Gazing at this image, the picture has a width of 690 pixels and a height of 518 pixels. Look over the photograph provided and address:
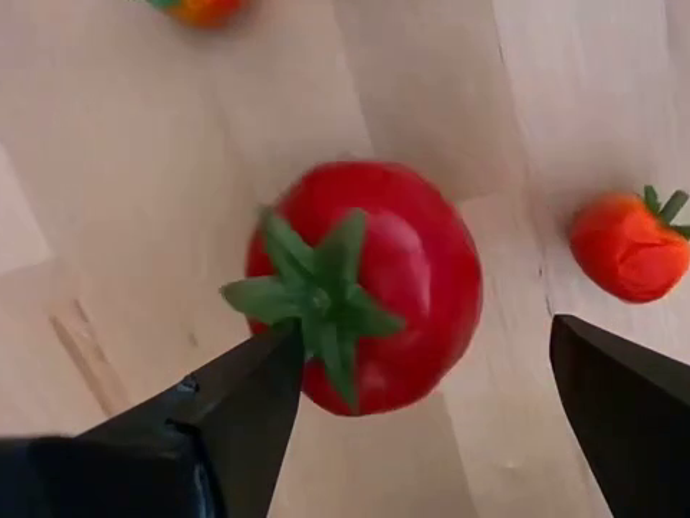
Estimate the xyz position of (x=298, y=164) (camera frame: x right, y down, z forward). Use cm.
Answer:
(-1.6, -3.3, 16.4)

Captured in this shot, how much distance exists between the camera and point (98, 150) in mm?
181

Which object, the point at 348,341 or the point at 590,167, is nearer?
the point at 348,341

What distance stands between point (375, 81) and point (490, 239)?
2.53 inches

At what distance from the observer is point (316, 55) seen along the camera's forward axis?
15.2 centimetres

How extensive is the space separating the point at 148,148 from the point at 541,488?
0.653 ft

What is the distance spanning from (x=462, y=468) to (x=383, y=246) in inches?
4.85

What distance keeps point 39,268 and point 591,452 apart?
213mm

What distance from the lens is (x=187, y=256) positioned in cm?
18.6

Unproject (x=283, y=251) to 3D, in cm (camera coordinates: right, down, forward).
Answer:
(-1.3, -0.2, 10.7)

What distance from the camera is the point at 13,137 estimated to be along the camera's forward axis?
18.8cm

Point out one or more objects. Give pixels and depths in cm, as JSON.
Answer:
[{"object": "big red tomato", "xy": [368, 287], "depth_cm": 10.7}]

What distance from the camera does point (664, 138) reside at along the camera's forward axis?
0.13 meters

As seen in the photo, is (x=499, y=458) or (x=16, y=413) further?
(x=16, y=413)

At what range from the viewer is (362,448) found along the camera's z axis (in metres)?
0.19

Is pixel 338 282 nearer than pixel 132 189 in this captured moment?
Yes

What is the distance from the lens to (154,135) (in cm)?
17.4

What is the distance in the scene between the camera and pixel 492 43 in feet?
0.45
